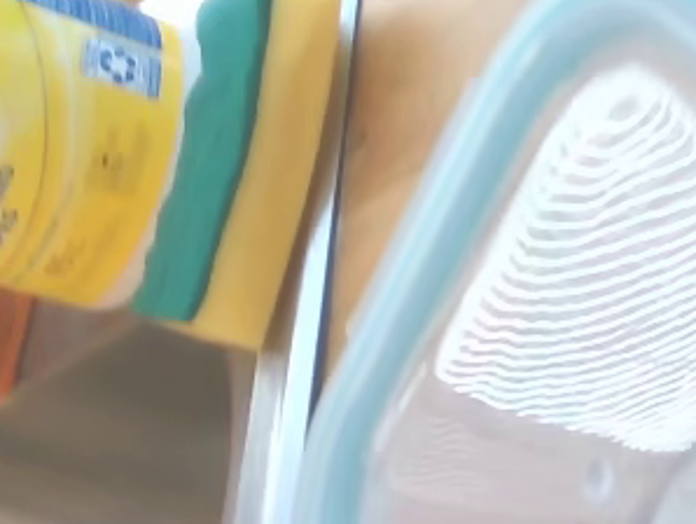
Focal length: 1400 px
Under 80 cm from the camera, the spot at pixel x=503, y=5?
Yes
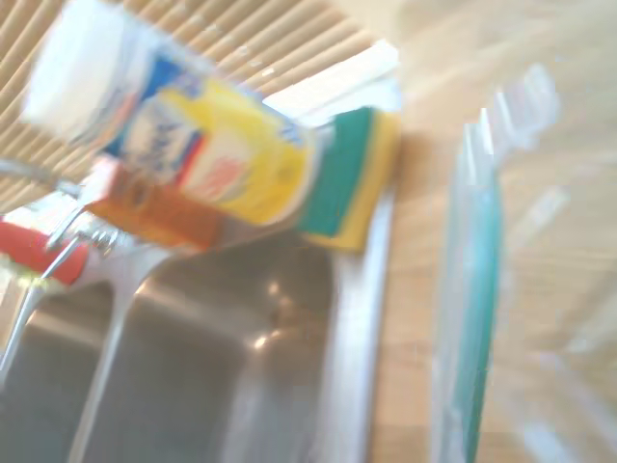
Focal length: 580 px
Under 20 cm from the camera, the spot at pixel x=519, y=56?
No
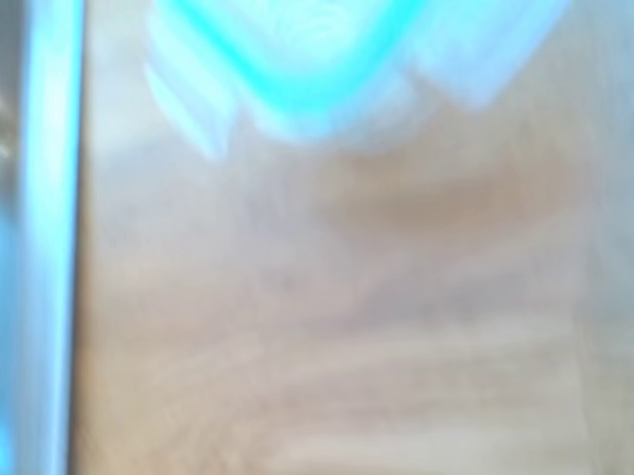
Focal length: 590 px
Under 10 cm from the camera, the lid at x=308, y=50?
No
